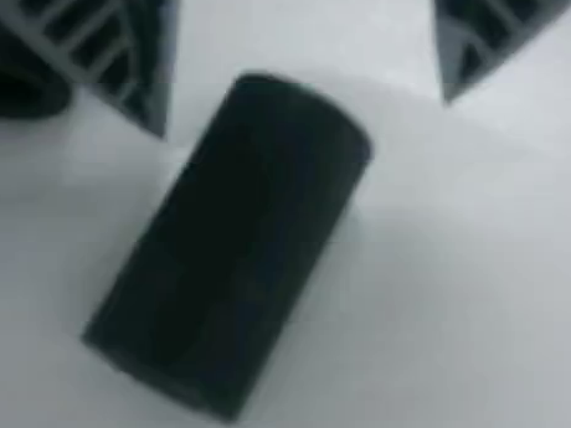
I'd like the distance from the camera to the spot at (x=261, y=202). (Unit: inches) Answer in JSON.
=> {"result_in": 4.8}
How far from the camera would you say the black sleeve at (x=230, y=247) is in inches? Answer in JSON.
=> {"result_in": 4.8}
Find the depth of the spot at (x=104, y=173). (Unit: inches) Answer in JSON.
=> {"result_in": 6.4}
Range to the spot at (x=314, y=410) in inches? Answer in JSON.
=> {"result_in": 6.6}
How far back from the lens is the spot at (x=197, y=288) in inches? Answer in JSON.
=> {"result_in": 4.8}
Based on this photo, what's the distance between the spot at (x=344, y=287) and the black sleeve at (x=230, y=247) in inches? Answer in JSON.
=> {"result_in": 1.8}
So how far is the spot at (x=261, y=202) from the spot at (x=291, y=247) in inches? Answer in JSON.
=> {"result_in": 0.5}
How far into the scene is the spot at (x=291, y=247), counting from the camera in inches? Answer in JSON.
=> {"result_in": 4.9}
